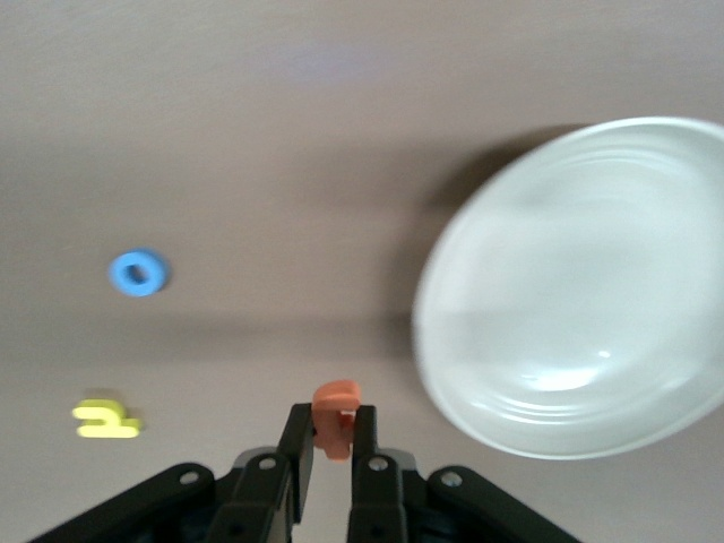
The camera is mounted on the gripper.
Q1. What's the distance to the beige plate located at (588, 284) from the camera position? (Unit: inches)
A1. About 9.6in.

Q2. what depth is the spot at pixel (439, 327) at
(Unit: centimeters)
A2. Maybe 23.8cm.

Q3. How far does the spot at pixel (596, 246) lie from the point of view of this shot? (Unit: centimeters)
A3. Roughly 23.5cm from the viewpoint.

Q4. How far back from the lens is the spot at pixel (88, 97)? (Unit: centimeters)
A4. Depth: 19.8cm.

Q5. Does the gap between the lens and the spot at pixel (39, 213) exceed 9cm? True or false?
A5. True

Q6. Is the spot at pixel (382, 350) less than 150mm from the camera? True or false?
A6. False

